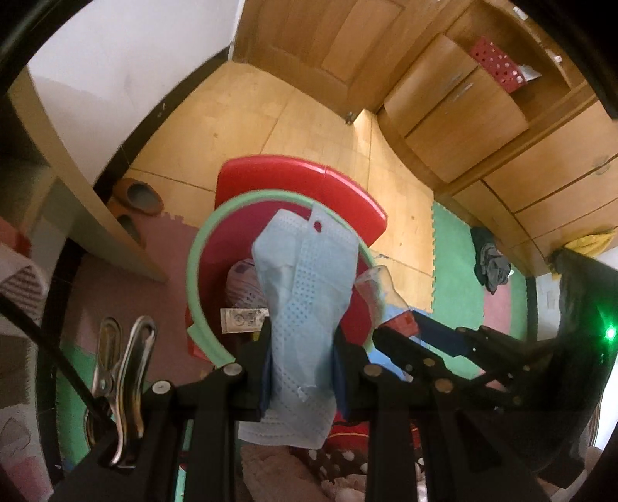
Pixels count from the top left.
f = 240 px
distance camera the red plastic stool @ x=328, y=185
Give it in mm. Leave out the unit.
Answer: 344
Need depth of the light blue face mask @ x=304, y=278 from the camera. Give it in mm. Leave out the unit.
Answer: 104
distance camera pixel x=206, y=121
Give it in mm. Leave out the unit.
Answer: 856
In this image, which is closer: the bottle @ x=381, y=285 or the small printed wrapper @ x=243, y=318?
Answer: bottle
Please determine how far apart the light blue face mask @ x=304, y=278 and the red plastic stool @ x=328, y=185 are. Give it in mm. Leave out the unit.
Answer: 274
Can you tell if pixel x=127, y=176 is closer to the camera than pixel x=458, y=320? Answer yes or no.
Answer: Yes.
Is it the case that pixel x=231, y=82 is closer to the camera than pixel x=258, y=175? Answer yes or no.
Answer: No.
